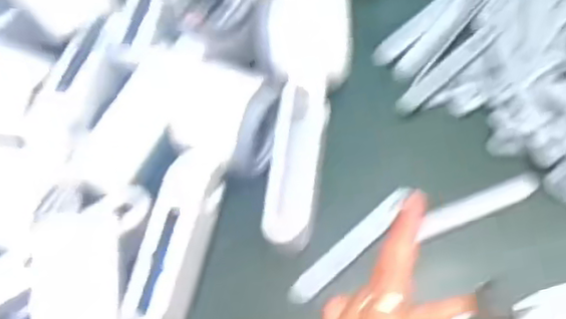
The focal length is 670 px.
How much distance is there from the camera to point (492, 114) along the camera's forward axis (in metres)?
0.44

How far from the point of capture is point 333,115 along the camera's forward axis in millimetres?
452

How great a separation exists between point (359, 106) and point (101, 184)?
171mm

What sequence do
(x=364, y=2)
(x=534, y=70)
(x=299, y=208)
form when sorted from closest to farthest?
(x=299, y=208)
(x=534, y=70)
(x=364, y=2)

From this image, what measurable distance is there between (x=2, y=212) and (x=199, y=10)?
0.17 metres

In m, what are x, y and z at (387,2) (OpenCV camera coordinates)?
(0.076, -0.110, 0.485)

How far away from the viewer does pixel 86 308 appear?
0.36 meters

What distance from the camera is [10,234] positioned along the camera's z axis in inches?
16.18

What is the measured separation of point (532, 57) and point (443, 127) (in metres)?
0.08

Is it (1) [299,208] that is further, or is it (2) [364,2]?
(2) [364,2]

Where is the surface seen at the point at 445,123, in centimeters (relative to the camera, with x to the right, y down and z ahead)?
(10.9, -2.4, 44.4)

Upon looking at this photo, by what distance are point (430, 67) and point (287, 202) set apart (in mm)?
144

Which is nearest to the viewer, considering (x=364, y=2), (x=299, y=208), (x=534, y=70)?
(x=299, y=208)

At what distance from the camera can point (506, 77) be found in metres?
0.44

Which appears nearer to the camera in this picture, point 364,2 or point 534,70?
point 534,70

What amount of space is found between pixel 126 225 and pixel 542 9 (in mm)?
310

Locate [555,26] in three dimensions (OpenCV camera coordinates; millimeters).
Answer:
(189, -93, 454)

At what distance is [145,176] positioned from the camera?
425 mm

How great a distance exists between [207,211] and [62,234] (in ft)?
0.27

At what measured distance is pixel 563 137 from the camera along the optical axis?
413mm

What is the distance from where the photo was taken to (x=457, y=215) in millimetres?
403

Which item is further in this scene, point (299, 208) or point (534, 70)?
point (534, 70)

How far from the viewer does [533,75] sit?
0.44 meters
